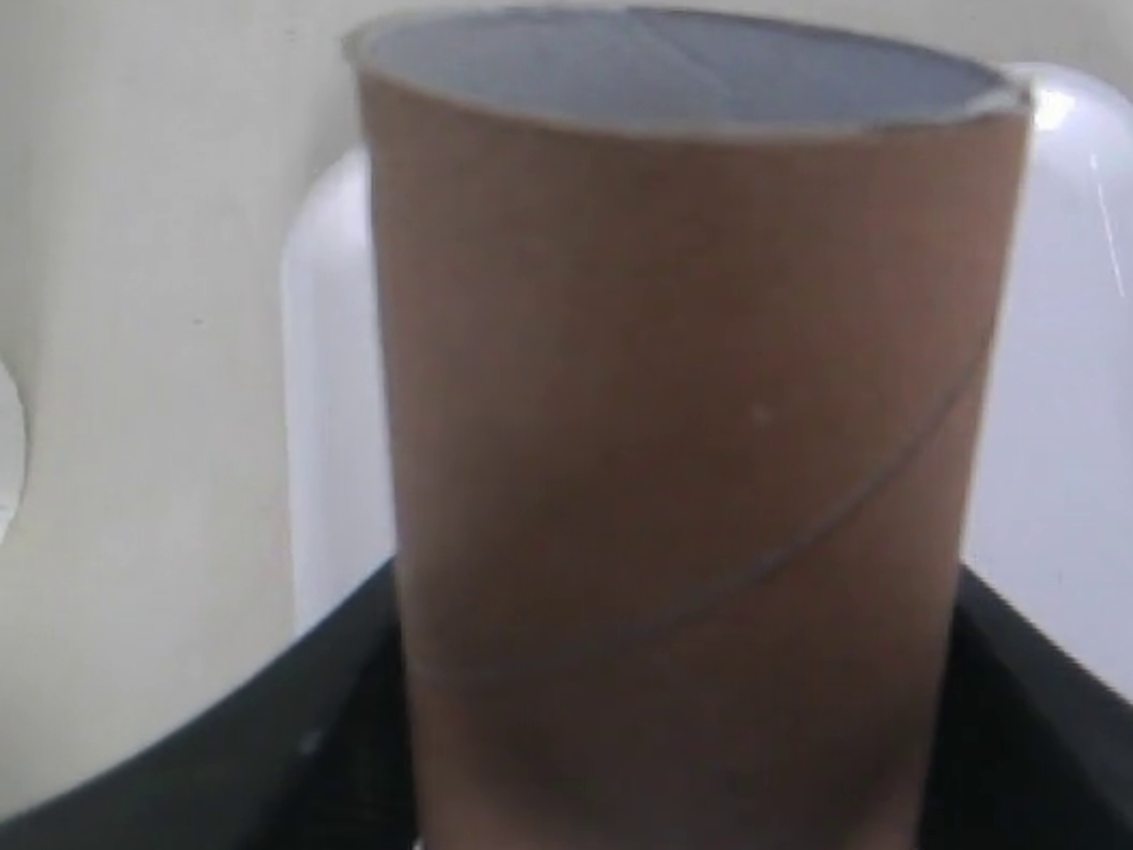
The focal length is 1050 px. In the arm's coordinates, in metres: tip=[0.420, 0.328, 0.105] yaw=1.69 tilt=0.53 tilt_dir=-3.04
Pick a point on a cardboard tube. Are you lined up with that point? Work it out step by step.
Cardboard tube: at (694, 247)
Where the gripper would land: (678, 619)
Gap right in the image ≈ -0.001 m
Gap up in the image ≈ 0.028 m
Image right, in the arm's axes = (cos(yaw), sin(yaw)) = (cos(1.69), sin(1.69)) = (-0.119, 0.993)
Image up, in the arm's axes = (-sin(yaw), cos(yaw)) = (-0.993, -0.119)
Move = gap right * image right + gap up * image up = -0.001 * (-0.119, 0.993) + 0.028 * (-0.993, -0.119) = (-0.028, -0.004) m
New position = tip + move = (0.420, 0.328) + (-0.028, -0.004) = (0.392, 0.324) m
Length of the move = sqrt((-0.028)^2 + (-0.004)^2) = 0.028 m
Lined up (within 0.02 m)? 0.028 >= 0.02, so no
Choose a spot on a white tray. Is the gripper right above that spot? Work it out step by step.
White tray: at (1108, 520)
Where the gripper would land: (678, 619)
Gap right in the image ≈ 0.094 m
Gap up in the image ≈ 0.014 m
Image right, in the arm's axes = (cos(yaw), sin(yaw)) = (cos(1.69), sin(1.69)) = (-0.119, 0.993)
Image up, in the arm's axes = (-sin(yaw), cos(yaw)) = (-0.993, -0.119)
Move = gap right * image right + gap up * image up = 0.094 * (-0.119, 0.993) + 0.014 * (-0.993, -0.119) = (-0.025, 0.092) m
New position = tip + move = (0.420, 0.328) + (-0.025, 0.092) = (0.395, 0.420) m
Length of the move = sqrt((-0.025)^2 + 0.092^2) = 0.095 m
Lined up (within 0.02 m)? 0.095 >= 0.02, so no
